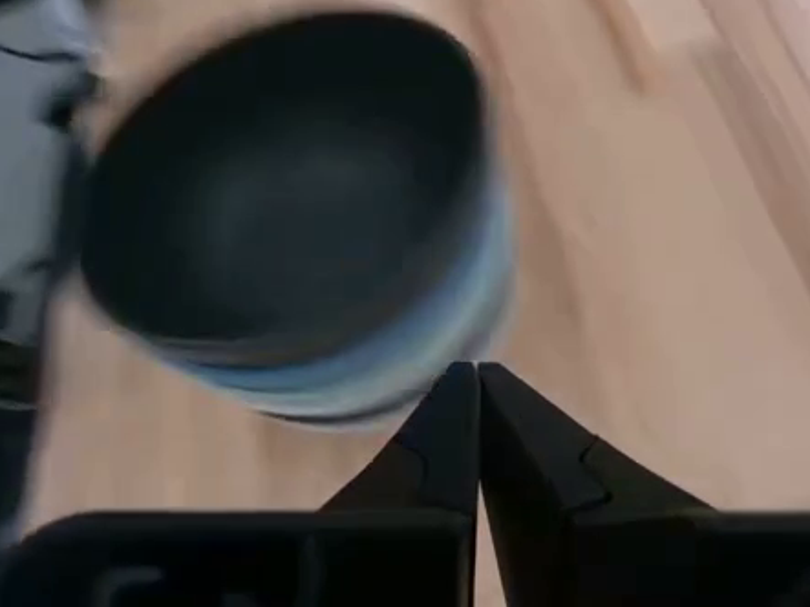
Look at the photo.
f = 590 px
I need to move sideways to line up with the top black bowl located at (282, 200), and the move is 3 inches to the left.
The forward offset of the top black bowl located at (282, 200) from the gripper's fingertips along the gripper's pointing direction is 5 inches.
